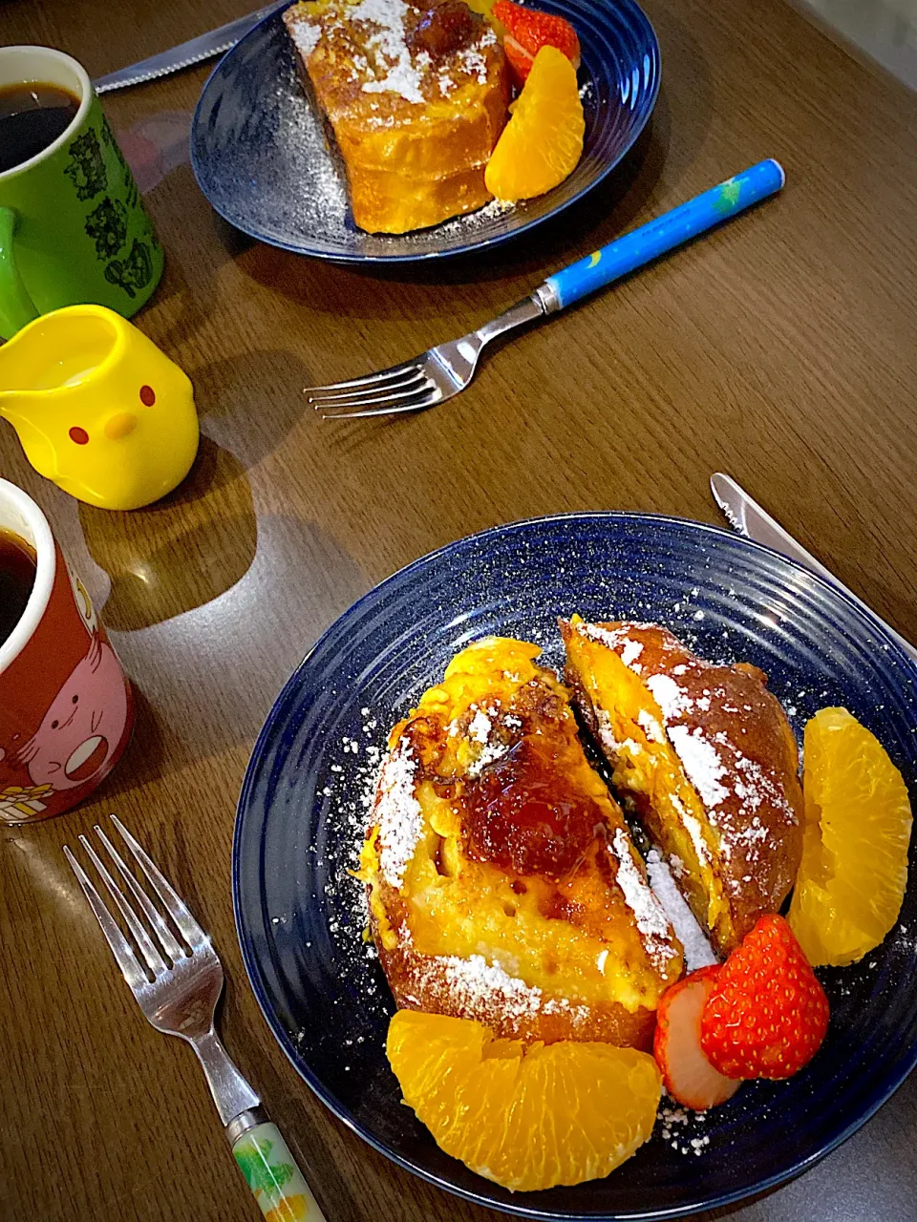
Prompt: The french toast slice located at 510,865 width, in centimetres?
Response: 7.5 cm

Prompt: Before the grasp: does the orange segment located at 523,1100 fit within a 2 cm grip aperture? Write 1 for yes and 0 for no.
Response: 0

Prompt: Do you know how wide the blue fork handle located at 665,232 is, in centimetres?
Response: 1.3 cm

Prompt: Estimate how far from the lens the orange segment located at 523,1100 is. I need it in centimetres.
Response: 38.5 cm

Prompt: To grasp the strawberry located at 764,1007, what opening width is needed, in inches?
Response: 1.2 in

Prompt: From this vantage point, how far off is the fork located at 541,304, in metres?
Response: 0.574 m

